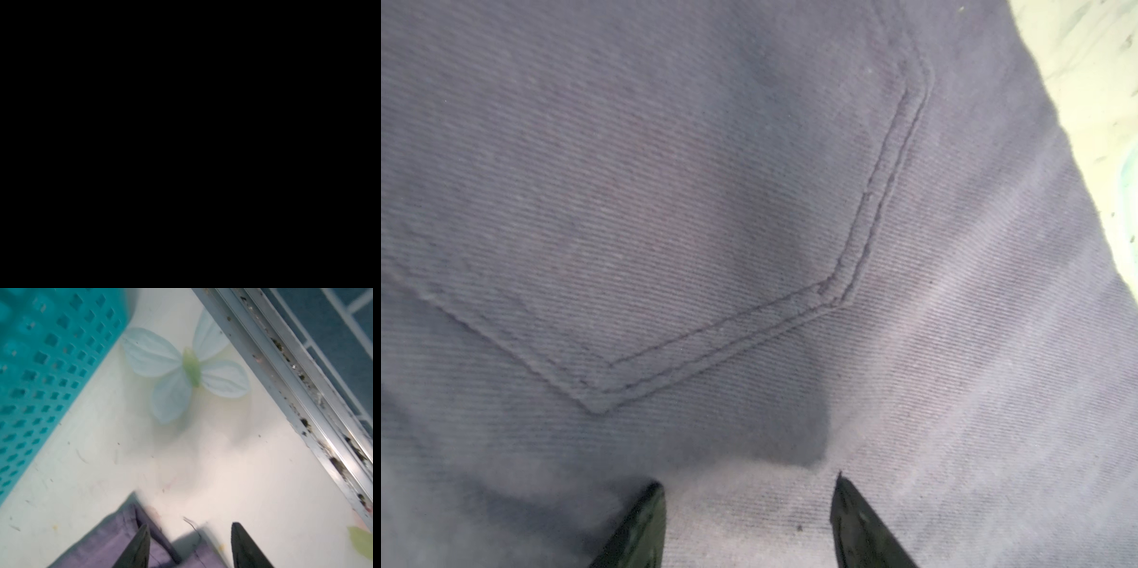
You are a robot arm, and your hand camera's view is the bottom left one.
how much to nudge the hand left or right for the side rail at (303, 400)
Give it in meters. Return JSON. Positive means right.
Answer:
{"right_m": 0.120}
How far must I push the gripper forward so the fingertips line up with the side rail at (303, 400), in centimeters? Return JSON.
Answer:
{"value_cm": 10.2}
